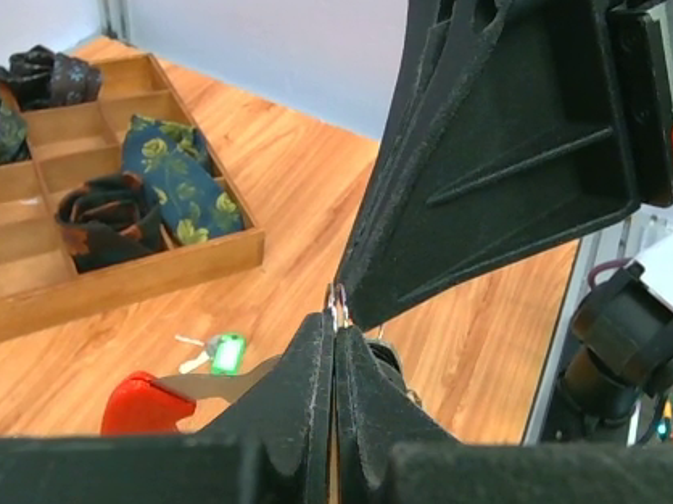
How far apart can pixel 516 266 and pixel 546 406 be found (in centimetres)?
17.2

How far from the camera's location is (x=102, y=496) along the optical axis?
3.3cm

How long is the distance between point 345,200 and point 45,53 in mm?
374

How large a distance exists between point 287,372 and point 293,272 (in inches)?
20.59

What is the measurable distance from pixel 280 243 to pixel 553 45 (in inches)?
20.34

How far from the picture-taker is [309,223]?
2.239 feet

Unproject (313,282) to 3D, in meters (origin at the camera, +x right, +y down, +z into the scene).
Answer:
(-0.023, 0.030, 0.624)

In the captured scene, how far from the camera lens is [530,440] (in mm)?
530

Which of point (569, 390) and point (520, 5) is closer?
point (520, 5)

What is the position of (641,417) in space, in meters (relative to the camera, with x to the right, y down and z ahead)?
(0.273, 0.149, 0.558)

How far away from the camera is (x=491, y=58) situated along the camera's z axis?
147 millimetres

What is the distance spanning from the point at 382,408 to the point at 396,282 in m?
0.069

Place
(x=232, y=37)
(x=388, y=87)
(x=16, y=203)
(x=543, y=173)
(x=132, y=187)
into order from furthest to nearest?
(x=232, y=37) → (x=388, y=87) → (x=16, y=203) → (x=132, y=187) → (x=543, y=173)

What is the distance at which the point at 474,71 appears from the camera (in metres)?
0.142

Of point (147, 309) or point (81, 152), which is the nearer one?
point (147, 309)

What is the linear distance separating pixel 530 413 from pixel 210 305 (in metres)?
0.305

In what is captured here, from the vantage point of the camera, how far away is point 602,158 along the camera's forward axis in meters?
0.159

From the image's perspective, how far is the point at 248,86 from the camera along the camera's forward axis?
3.004 ft

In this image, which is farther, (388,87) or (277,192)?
(388,87)

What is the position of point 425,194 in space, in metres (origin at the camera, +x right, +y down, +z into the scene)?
(0.022, -0.014, 0.154)

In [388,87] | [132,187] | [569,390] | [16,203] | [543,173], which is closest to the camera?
[543,173]

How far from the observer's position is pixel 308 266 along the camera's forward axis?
63.7cm

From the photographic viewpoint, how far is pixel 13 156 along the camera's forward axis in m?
0.627
